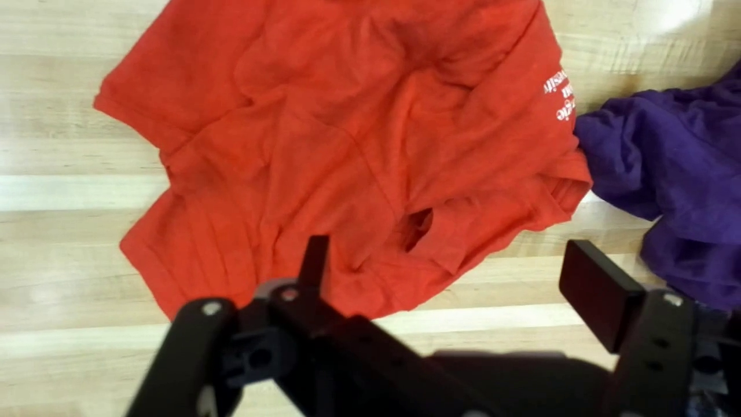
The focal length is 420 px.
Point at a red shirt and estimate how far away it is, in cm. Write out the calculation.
Location: (359, 151)
Edge pixels: (160, 159), (584, 158)
Span in the image = √((584 - 160)² + (159 - 158)²) = 424 px
Physical span ≈ 30.0 cm
Distance = focal length · physical span / span in the image = 420 · 30.0 / 424 = 29.7 cm
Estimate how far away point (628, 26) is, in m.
0.305
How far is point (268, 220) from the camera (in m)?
0.310
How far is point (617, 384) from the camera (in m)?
0.075
